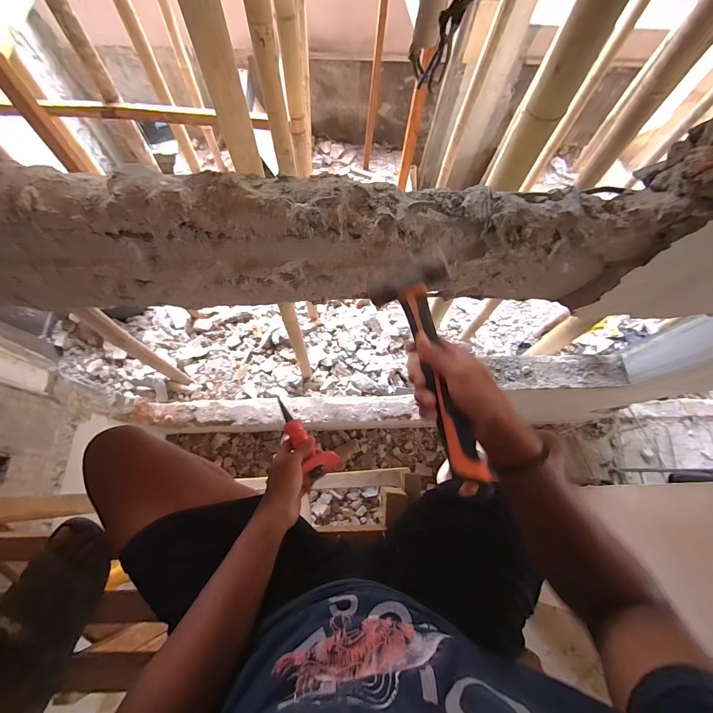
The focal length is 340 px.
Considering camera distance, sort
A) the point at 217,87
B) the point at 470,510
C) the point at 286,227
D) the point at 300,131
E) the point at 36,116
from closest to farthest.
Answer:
the point at 286,227 < the point at 470,510 < the point at 217,87 < the point at 36,116 < the point at 300,131

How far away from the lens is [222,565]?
40.3 centimetres

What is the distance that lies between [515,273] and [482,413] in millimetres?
343

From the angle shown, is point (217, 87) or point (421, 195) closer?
point (421, 195)

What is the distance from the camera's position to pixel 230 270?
0.540 m

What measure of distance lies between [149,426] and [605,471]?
96.40 inches

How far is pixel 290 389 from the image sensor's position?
194.7cm

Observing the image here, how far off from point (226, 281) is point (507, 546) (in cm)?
59.8

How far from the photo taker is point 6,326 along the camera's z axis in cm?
174.5

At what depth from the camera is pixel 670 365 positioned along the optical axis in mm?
1148

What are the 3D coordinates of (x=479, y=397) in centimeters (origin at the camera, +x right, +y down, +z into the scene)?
(12.2, 4.0, 33.5)

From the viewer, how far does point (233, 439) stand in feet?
6.199

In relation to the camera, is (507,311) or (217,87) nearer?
(217,87)

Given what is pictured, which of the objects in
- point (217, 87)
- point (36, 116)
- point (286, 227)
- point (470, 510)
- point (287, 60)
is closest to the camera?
point (286, 227)

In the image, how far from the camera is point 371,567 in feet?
1.558

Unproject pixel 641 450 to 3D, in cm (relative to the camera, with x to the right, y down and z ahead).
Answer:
(166.8, 55.1, 197.4)

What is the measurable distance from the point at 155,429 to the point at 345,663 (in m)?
1.733

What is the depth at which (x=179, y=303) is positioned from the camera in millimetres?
645

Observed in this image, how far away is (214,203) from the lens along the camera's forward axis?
0.425m

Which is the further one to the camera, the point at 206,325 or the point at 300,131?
the point at 206,325

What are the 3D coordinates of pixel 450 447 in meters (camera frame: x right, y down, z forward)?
(0.094, 0.092, 0.339)

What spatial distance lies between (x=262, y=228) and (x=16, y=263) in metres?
0.374

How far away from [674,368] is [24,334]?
292.0 centimetres
